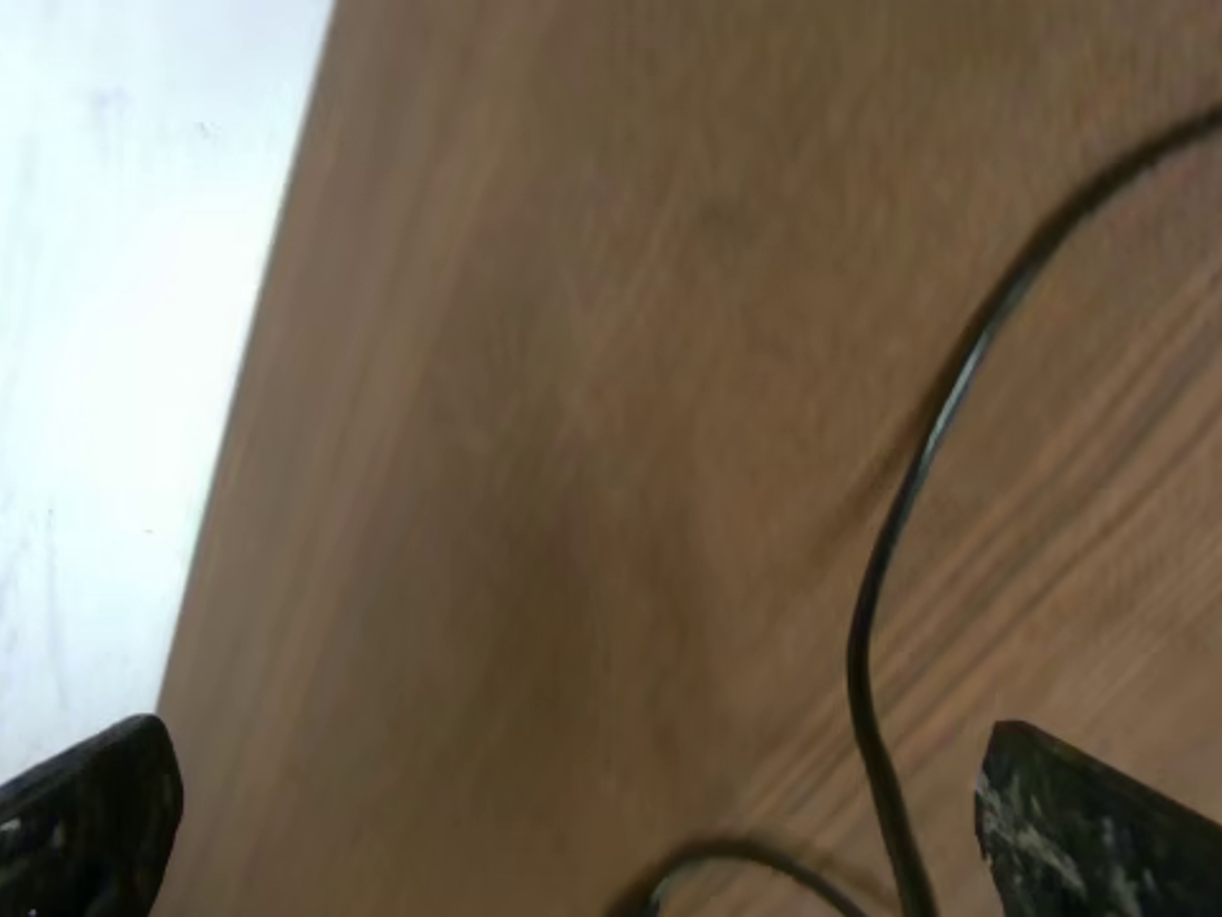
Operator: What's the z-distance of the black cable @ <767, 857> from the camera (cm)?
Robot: 30.8 cm
